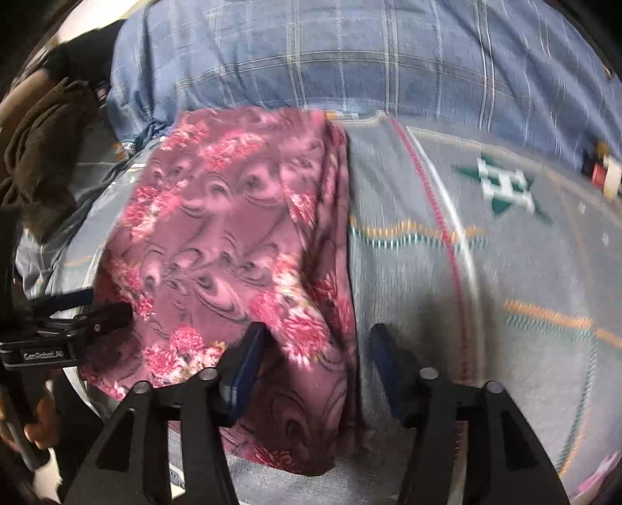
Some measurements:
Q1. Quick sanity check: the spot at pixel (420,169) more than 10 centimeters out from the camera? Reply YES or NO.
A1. YES

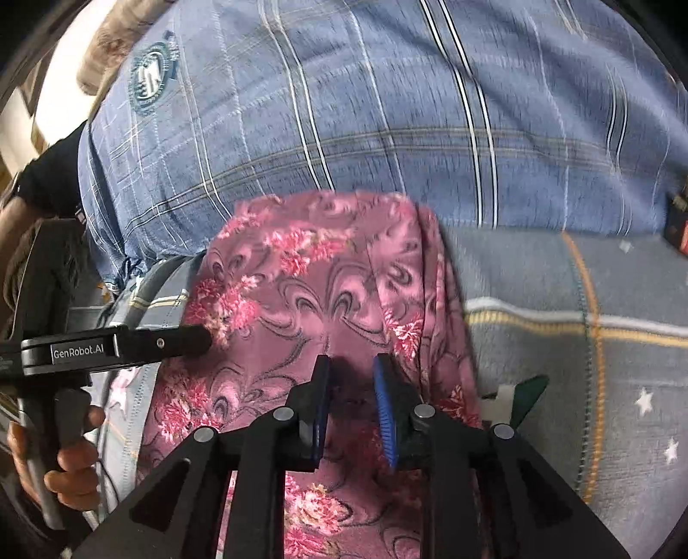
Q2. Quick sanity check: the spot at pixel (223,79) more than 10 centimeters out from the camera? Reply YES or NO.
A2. YES

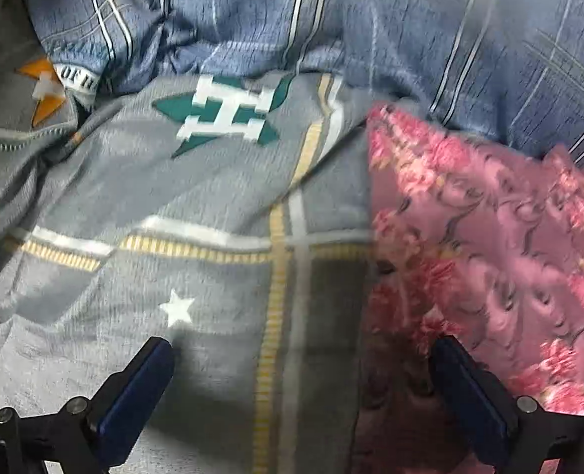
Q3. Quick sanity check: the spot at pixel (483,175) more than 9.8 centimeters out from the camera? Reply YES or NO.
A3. YES

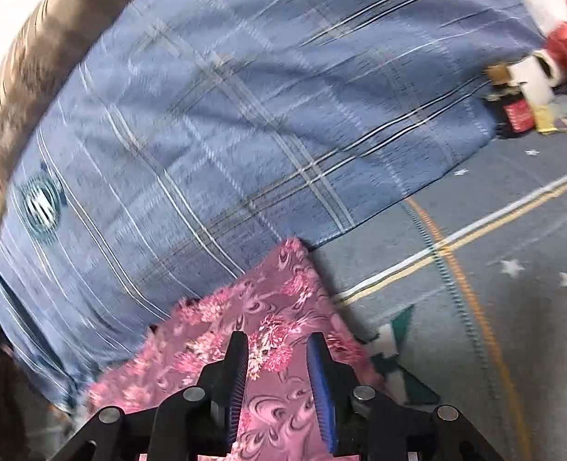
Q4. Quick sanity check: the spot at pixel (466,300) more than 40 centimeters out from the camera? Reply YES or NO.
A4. NO

